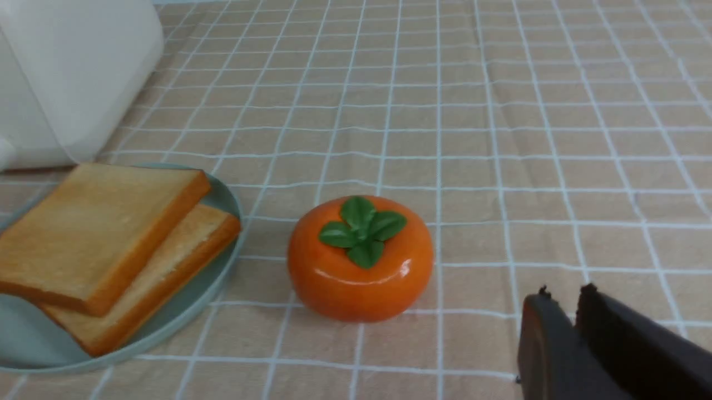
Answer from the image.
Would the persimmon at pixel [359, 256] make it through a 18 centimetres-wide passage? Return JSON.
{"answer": true}
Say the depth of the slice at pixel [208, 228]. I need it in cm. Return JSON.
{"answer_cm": 33.0}
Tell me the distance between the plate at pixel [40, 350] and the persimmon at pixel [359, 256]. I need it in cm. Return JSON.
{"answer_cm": 20.0}
